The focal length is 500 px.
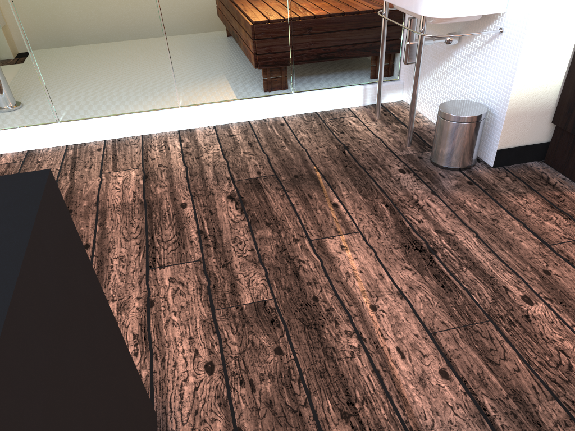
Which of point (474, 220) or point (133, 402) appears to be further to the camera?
point (474, 220)

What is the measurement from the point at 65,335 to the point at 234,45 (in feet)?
7.85

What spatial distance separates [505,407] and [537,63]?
1.50 m

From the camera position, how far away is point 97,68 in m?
2.69

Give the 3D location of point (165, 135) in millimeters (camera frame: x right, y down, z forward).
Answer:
(-717, -587, 2923)

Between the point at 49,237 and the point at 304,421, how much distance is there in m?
0.87

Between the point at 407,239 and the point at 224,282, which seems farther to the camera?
the point at 407,239

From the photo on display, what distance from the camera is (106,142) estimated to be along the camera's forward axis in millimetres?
2874

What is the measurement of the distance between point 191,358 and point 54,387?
0.90 m

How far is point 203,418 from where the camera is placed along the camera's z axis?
136 cm

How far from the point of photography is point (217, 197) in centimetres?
229

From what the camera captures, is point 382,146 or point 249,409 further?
point 382,146

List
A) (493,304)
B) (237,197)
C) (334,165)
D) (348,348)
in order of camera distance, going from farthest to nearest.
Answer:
(334,165) → (237,197) → (493,304) → (348,348)

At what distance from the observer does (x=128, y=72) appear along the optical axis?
274 cm

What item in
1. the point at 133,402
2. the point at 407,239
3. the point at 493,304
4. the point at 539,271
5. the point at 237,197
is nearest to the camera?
the point at 133,402

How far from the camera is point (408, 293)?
171cm

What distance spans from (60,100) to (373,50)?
1.82 metres

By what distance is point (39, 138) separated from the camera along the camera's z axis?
281 centimetres

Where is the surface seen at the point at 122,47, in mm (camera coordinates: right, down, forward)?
(-880, -1005, 2658)

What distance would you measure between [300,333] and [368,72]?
6.72 feet

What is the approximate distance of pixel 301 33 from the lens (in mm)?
2844

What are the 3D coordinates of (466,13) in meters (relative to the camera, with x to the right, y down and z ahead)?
(0.75, -0.93, 2.08)

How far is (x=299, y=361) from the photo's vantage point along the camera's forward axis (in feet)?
4.90
